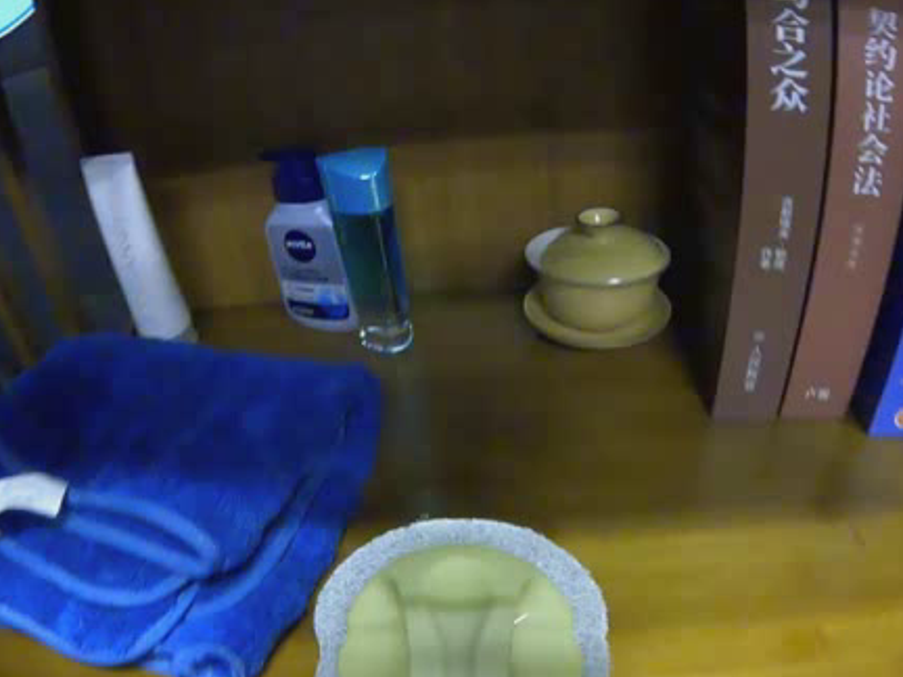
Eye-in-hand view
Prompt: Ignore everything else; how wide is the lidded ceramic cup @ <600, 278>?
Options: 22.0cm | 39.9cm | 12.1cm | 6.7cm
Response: 6.7cm

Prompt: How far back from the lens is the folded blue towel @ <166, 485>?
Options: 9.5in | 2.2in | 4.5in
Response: 9.5in

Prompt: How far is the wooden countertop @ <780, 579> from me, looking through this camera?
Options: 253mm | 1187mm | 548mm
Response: 253mm

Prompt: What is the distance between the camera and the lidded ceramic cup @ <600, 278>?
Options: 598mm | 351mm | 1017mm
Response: 351mm

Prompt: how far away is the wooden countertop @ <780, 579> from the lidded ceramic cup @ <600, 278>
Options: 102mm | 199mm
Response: 199mm

